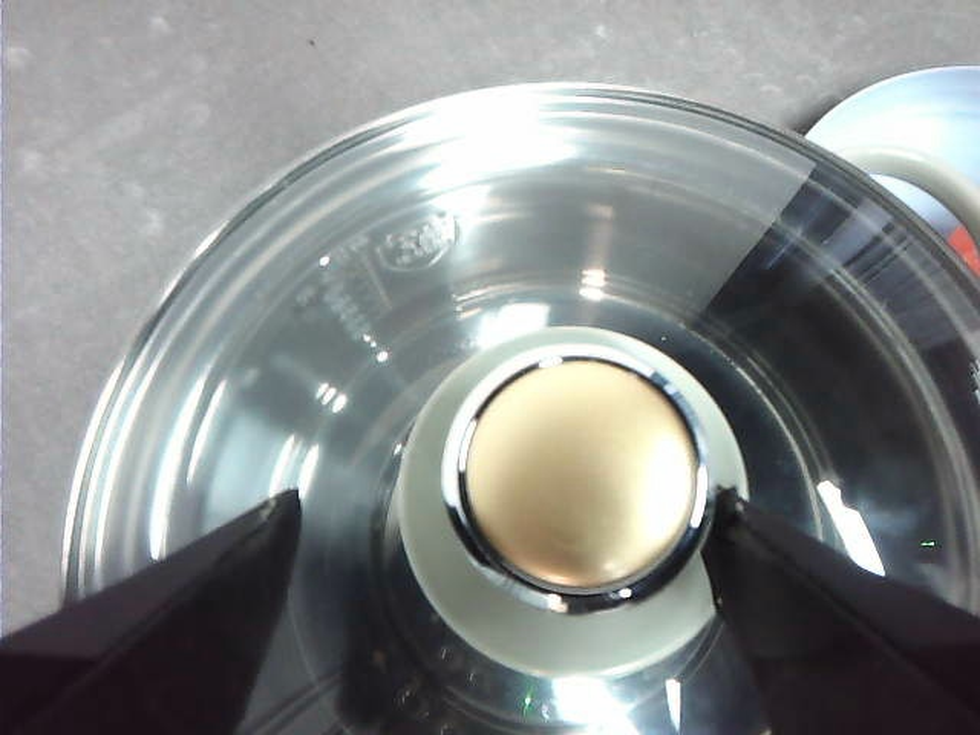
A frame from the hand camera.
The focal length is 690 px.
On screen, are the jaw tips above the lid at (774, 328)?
no
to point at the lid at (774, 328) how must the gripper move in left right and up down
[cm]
8.8 centimeters right, 0.5 centimeters up
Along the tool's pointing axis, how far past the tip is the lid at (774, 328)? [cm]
~10.0 centimeters
